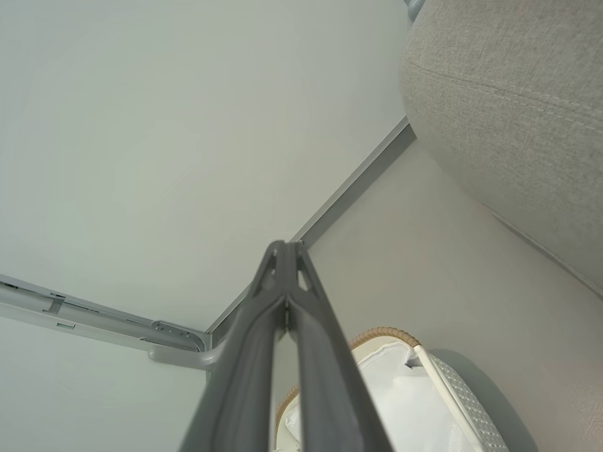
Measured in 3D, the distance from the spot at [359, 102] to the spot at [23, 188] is 69 cm.
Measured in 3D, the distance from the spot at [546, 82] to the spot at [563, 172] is 6 cm.
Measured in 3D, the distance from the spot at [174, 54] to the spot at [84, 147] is 25 cm.
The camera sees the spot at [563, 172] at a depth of 20 cm.
